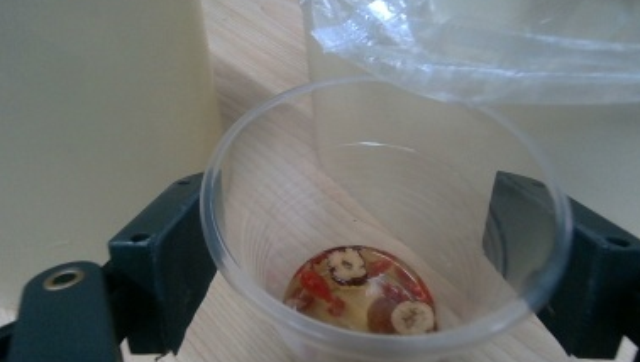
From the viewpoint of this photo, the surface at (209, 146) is 16 cm away.
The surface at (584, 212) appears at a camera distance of 8 cm.
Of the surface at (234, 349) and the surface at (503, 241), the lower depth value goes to the surface at (503, 241).
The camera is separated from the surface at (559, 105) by 8 cm.
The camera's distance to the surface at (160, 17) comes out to 11 cm.
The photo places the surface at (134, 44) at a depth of 11 cm.
